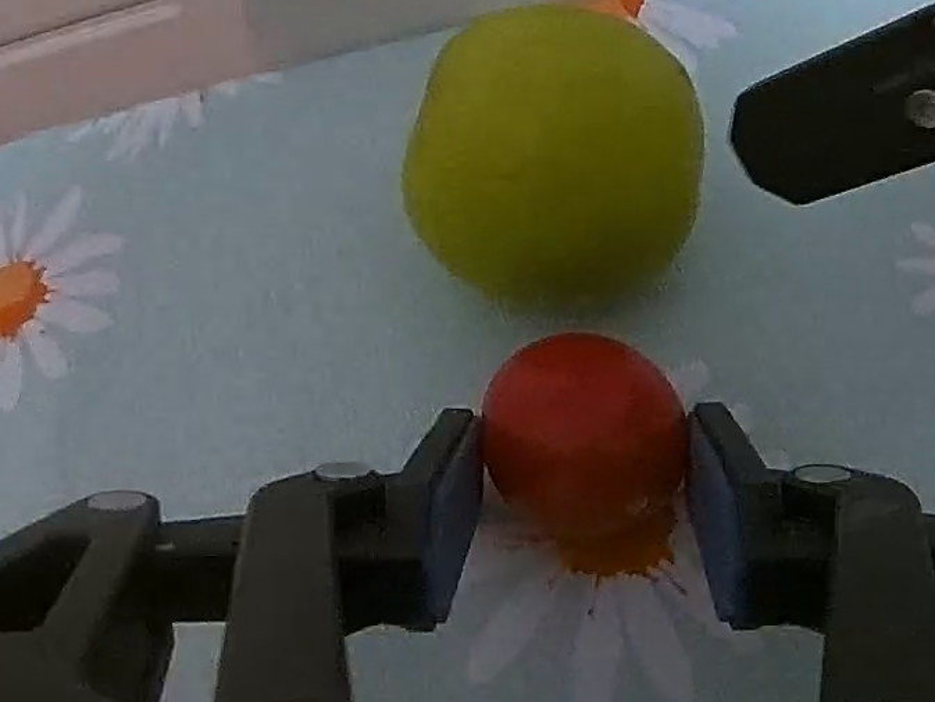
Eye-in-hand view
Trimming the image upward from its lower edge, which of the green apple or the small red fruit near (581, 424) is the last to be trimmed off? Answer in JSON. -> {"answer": "the green apple"}
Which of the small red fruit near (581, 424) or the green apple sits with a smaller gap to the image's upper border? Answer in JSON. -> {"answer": "the green apple"}
